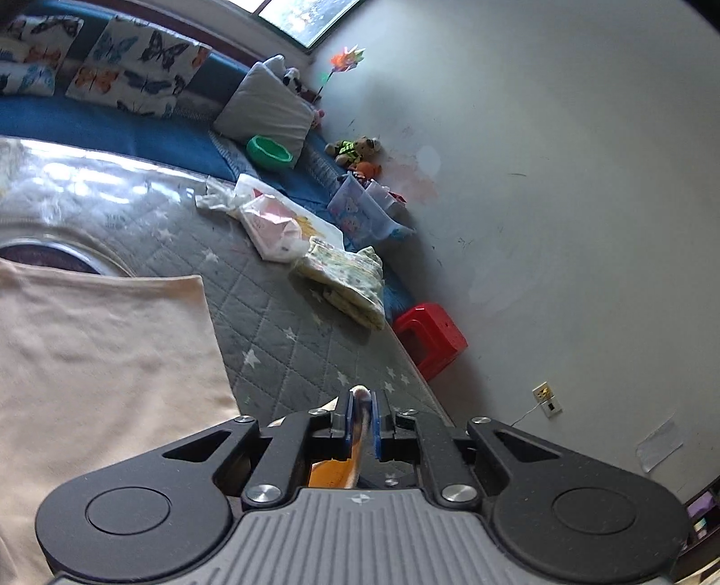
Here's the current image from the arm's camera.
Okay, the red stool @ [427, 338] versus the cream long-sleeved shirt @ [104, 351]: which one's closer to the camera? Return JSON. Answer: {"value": "cream long-sleeved shirt"}
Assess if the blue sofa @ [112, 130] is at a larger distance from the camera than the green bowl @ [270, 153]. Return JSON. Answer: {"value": false}
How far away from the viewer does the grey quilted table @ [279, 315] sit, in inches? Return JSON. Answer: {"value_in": 18.0}
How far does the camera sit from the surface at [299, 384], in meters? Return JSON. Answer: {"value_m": 0.399}
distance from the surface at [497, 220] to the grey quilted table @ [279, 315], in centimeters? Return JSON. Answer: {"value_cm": 147.6}
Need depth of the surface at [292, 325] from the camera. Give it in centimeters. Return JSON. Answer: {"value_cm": 46.4}
